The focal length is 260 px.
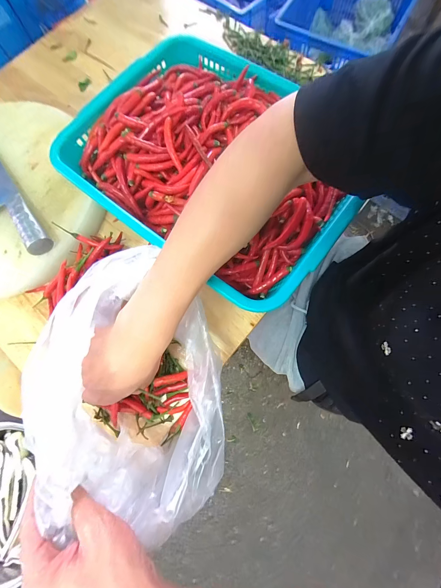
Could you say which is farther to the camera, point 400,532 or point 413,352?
point 400,532

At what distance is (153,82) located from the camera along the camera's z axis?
1.304 feet

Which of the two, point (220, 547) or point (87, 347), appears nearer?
point (87, 347)

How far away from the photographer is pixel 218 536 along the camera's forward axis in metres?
0.929

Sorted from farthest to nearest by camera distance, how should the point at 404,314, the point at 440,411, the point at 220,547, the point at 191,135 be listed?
the point at 220,547
the point at 191,135
the point at 404,314
the point at 440,411

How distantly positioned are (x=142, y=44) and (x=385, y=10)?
1402mm

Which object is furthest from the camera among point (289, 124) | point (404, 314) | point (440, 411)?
point (404, 314)

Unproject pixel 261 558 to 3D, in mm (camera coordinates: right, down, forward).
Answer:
(146, 939, 924)

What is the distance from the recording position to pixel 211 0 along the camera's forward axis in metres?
1.253

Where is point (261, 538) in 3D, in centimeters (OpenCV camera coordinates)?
(14.6, 86.7, 92.6)

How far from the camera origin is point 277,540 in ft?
3.068

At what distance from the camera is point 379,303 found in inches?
12.83

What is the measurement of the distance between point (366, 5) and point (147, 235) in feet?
6.015

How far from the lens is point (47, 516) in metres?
0.220

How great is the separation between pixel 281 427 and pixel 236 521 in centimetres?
35.9

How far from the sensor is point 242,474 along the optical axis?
99.4 cm

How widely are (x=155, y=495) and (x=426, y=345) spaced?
1.007 feet

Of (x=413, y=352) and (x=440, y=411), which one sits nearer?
(x=440, y=411)

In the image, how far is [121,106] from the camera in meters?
0.376

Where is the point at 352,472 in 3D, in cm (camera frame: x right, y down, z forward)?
(48.5, 65.5, 95.5)

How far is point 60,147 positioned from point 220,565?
4.290 ft

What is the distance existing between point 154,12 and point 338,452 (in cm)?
142.3

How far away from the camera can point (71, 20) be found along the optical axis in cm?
60.4
